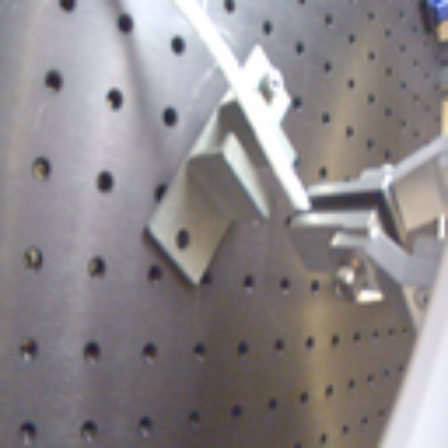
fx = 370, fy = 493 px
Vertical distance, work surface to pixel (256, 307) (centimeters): 0.0
